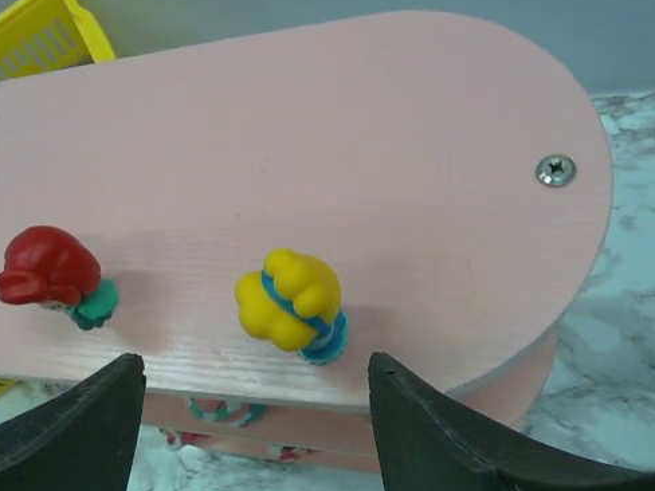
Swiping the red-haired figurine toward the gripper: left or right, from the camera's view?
right
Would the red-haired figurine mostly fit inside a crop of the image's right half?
no
